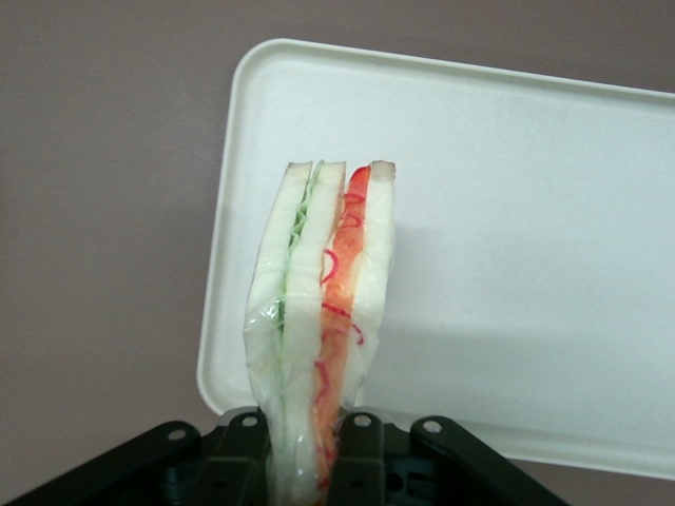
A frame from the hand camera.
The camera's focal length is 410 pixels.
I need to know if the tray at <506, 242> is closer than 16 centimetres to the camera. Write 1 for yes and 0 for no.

0

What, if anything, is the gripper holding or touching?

The gripper is holding a sandwich in clear wrapping.

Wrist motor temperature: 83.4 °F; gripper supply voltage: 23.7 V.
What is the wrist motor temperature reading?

The wrist motor temperature is 83.4 °F.

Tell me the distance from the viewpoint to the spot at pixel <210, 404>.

28.6 centimetres.

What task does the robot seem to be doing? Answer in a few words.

Moving a packaged food item

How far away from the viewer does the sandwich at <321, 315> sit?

12.6 centimetres.

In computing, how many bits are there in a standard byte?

A standard byte has eight bits.

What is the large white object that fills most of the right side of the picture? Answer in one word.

Tray

